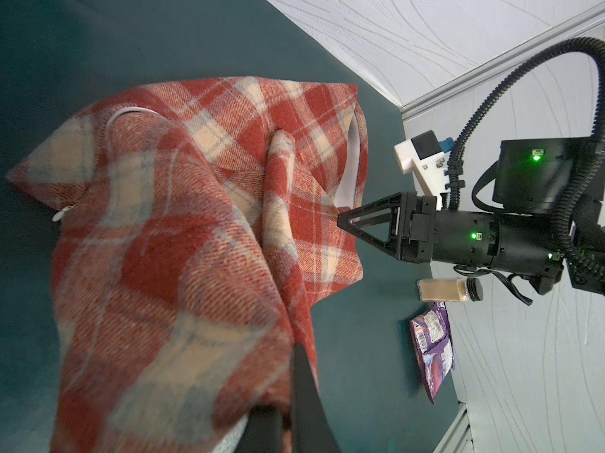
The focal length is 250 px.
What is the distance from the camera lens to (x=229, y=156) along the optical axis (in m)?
0.26

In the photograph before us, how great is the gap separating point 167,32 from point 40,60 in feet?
0.41

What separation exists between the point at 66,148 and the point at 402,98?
0.73 m

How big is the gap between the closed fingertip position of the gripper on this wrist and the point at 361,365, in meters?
0.32

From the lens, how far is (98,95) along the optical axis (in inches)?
7.86

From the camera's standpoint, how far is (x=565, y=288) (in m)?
0.52

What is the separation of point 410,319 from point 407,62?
511 millimetres

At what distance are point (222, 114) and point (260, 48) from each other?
0.17m

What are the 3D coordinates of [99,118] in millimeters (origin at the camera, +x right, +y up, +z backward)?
(-129, 64, -150)

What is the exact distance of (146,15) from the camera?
9.60 inches

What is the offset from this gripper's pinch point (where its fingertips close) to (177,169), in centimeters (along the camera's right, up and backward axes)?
(-6.0, 7.8, -3.7)

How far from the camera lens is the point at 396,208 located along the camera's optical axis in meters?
0.27

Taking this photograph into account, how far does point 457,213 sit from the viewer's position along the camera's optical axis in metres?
0.26

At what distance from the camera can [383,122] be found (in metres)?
0.60

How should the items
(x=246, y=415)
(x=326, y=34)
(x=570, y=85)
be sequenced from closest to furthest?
1. (x=246, y=415)
2. (x=326, y=34)
3. (x=570, y=85)

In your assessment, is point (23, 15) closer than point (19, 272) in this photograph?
No

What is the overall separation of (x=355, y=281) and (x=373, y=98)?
0.41 meters

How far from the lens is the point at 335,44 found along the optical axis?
19.42 inches

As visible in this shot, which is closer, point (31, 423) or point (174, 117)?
point (31, 423)

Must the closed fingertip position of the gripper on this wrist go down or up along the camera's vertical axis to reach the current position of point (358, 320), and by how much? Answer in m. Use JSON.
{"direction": "down", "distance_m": 0.081}

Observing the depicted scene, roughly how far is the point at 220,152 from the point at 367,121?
1.286 ft

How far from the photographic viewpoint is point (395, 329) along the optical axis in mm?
458

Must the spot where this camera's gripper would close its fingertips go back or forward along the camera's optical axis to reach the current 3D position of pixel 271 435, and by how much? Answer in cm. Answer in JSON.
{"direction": "back", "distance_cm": 3.6}

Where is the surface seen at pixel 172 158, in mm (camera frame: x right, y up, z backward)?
(-73, 35, -135)

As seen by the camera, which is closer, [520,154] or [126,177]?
[126,177]

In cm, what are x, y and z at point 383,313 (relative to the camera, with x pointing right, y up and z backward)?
(13.5, -13.7, -44.0)

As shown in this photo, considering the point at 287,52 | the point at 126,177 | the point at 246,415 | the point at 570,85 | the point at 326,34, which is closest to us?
the point at 246,415
